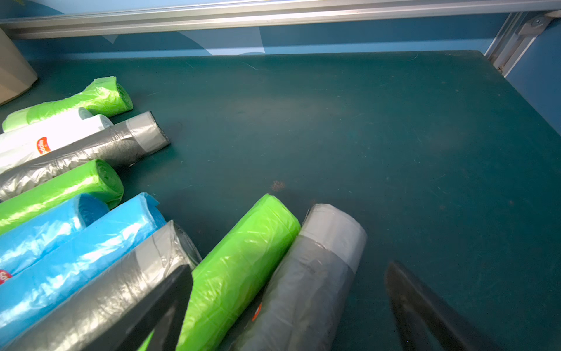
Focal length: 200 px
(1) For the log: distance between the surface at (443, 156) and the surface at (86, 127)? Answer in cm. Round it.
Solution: 43
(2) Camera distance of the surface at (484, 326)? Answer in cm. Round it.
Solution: 13
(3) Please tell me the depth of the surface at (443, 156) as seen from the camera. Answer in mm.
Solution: 221
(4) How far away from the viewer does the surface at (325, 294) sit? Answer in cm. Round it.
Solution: 12
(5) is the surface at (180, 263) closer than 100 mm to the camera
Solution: no
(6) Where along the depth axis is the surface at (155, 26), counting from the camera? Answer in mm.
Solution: 380
